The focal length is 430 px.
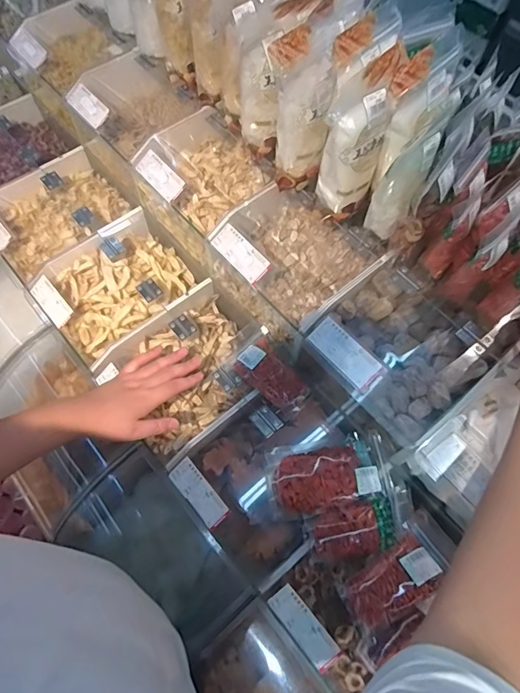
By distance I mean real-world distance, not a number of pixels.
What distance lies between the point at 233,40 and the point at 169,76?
20.2 cm

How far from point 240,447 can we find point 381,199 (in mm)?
380

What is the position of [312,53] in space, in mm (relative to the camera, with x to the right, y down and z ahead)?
(60, -337, 489)

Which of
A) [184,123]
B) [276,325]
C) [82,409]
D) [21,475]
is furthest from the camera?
[21,475]

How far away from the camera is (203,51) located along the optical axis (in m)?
0.626

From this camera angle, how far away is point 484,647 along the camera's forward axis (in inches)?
12.64

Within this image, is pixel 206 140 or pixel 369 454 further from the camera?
pixel 206 140

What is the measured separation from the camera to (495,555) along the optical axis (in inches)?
13.87

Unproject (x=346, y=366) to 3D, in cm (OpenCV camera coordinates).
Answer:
(10.8, 2.4, 52.8)

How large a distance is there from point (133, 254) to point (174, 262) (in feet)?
0.238

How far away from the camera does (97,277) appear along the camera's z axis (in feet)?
2.360

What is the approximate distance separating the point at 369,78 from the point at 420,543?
516 millimetres

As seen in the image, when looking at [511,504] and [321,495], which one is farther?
[321,495]

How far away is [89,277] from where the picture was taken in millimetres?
722

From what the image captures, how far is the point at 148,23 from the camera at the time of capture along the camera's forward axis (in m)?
0.700

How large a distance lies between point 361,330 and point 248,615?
454 mm

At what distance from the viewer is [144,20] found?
70.4cm

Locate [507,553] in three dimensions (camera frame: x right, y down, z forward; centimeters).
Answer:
(20.3, 16.9, 34.9)

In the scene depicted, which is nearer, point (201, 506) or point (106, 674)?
point (106, 674)

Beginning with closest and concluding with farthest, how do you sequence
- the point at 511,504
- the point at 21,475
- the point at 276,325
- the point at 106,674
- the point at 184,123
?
the point at 106,674 < the point at 511,504 < the point at 276,325 < the point at 184,123 < the point at 21,475

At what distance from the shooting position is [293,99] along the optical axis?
1.718 ft

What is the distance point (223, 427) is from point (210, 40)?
1.809 ft

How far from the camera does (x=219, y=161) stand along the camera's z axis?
2.330 feet
